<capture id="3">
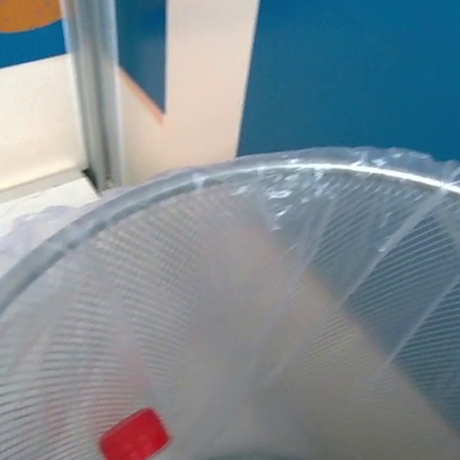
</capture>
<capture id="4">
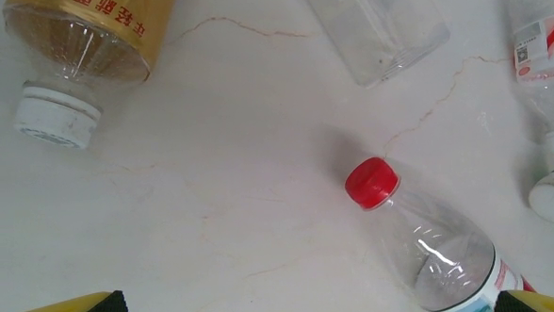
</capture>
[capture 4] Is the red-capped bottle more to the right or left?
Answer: right
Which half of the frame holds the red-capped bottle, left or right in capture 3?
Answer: left
